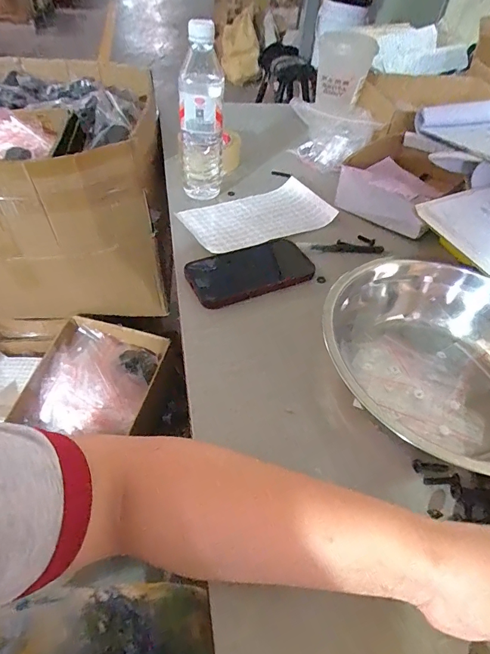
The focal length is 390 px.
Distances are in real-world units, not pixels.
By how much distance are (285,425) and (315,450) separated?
3.5 centimetres

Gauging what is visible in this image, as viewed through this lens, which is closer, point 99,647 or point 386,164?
point 99,647

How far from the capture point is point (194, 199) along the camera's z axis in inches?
25.09

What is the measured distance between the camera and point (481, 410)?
1.285ft

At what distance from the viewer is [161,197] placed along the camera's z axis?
722 millimetres

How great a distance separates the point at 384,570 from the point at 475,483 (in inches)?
6.91

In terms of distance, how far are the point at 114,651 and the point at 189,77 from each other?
0.69 meters

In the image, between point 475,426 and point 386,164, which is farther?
point 386,164

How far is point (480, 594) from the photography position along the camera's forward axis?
197 mm

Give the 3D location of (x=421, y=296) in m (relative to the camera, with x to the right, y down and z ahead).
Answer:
(0.192, -0.034, 0.423)

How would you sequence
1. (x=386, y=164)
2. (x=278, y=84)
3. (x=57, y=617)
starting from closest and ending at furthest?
(x=57, y=617) → (x=386, y=164) → (x=278, y=84)

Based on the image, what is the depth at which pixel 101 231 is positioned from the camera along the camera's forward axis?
705mm

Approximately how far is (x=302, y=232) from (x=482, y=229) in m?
0.24

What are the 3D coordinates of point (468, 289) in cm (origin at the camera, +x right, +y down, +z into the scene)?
(23.5, -3.9, 40.8)

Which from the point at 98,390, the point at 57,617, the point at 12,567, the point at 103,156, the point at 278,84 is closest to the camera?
the point at 12,567

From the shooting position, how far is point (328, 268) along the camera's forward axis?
1.760 ft

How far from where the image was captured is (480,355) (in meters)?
0.44

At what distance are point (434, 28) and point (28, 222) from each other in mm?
1484

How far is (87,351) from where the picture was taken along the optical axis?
0.83m

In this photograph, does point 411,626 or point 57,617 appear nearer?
point 411,626

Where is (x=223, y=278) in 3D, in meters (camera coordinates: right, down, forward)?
(-0.027, -0.061, 0.493)

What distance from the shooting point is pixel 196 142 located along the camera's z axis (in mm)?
572

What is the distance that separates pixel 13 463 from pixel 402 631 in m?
0.28
